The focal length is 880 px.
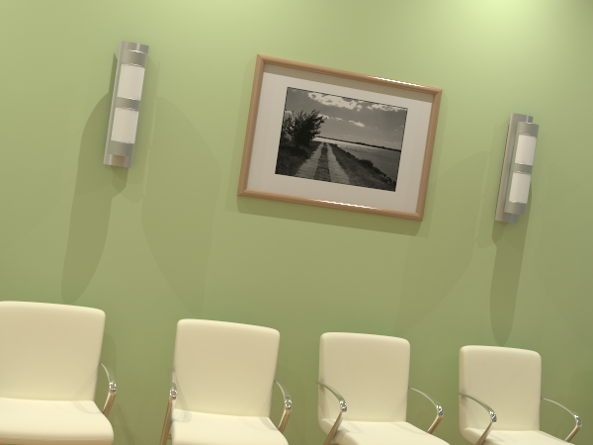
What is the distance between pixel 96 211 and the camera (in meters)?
4.13

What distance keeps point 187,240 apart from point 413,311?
49.7 inches

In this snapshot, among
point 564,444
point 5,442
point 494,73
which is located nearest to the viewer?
point 5,442

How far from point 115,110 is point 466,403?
2.27 m

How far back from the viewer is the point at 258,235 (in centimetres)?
435

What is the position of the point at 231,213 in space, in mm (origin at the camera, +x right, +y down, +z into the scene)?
(-318, -46, 4308)

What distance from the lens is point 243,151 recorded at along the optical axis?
429cm

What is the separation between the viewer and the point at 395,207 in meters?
4.54

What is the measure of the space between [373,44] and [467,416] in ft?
6.40

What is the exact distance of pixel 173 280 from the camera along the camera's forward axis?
14.0 ft

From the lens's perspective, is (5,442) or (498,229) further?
(498,229)

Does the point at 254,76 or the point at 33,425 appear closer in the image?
the point at 33,425

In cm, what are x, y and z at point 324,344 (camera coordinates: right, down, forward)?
(14, 59, 428)

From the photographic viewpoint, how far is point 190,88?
420 cm

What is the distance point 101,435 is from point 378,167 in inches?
75.7

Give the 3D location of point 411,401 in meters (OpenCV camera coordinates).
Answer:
(0.61, 0.95, 4.66)

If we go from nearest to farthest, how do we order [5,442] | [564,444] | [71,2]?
1. [5,442]
2. [71,2]
3. [564,444]

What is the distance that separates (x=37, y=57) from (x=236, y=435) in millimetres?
1916

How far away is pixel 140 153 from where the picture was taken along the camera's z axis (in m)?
4.16

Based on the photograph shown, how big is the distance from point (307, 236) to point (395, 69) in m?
0.97

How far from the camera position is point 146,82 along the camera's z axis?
13.6 feet

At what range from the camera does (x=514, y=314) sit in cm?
479

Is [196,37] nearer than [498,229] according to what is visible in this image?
Yes
